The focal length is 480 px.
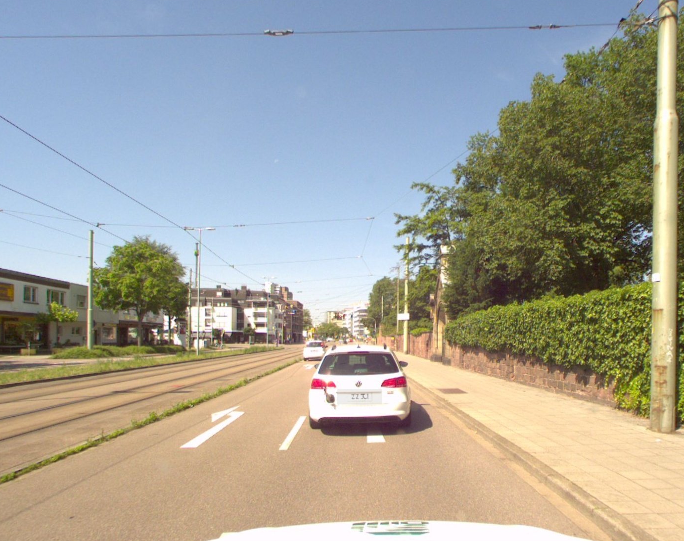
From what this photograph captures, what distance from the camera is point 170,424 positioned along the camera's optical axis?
8.72 metres

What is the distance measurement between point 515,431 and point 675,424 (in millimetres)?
2596

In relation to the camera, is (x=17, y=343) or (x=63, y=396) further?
(x=17, y=343)

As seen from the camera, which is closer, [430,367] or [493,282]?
[493,282]

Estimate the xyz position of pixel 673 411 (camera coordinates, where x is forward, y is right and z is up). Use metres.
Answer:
(7.03, 5.35, -2.20)

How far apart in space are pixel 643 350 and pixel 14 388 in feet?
55.9

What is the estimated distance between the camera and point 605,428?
6667 millimetres

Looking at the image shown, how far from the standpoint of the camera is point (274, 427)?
8.38m

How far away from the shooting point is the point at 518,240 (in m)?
17.6

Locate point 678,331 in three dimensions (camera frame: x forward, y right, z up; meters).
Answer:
(6.91, 5.21, -0.91)

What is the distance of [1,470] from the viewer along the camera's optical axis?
18.5ft

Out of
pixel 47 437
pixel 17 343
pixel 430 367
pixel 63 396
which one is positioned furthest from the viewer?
pixel 17 343

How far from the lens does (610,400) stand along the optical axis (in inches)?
344

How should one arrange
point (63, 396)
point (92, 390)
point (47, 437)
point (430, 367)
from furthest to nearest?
point (430, 367) → point (92, 390) → point (63, 396) → point (47, 437)

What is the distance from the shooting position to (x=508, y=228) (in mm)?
18713

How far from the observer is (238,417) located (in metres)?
9.79

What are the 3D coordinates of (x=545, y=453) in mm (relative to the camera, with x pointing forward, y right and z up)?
(5267, 2435, -2129)

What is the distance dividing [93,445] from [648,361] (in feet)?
29.4

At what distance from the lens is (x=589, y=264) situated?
20.5 m

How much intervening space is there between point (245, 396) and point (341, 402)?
7035 mm

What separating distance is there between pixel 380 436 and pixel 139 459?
3.35 meters

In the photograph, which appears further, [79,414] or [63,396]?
[63,396]

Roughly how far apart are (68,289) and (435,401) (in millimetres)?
49383
